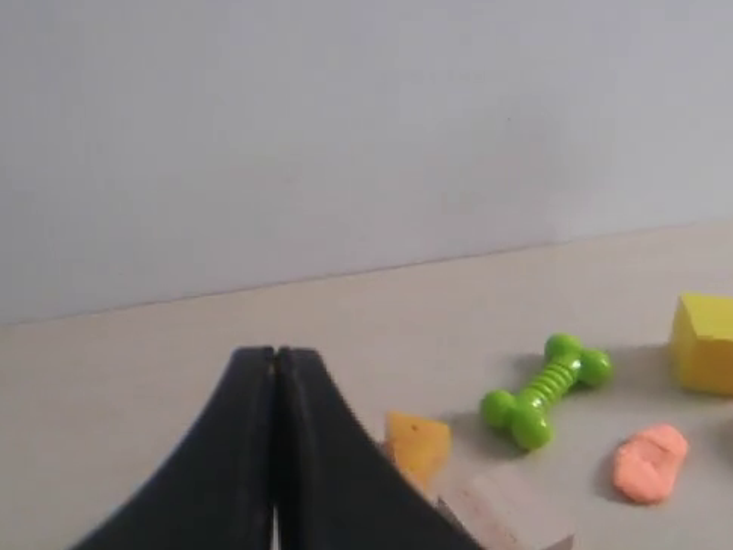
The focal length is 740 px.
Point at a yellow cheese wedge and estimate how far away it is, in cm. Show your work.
Location: (417, 441)
Edges: (385, 446), (446, 459)
Span in the image = √((446 − 385)² + (459 − 446)²) = 62 px
Real span ≈ 4.5 cm
Depth = focal length × real span / span in the image = 740 × 4.5 / 62 = 53.7 cm
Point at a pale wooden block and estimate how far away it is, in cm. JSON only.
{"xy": [491, 503], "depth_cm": 47.9}
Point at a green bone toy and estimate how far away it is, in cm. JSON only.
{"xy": [517, 413], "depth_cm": 59.5}
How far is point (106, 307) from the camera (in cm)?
77.3
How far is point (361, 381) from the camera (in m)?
0.666
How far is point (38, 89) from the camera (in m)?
0.647
